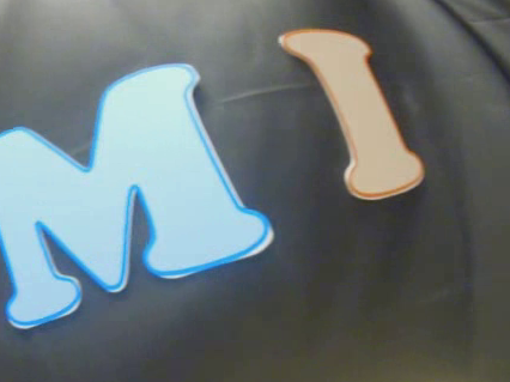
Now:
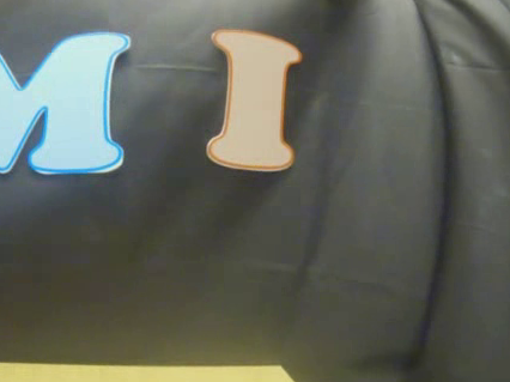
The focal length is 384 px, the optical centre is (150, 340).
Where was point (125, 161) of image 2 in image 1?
[273, 230]
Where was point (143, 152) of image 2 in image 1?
[284, 212]
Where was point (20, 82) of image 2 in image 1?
[81, 160]
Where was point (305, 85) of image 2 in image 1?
[387, 78]
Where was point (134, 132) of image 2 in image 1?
[264, 187]
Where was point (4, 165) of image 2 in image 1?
[114, 281]
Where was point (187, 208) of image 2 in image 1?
[352, 262]
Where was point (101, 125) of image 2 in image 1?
[222, 189]
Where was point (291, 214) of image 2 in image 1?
[443, 231]
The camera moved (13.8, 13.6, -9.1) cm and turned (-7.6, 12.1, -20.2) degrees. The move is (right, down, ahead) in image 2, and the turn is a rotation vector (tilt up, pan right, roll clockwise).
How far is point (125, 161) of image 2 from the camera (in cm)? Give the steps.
Match in image 1: (273, 230)
Lens distortion: too large to triangulate
Depth ≈ 51.0 cm
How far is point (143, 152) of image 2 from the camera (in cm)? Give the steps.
Match in image 1: (284, 212)
Lens distortion: too large to triangulate
Depth ≈ 50.7 cm
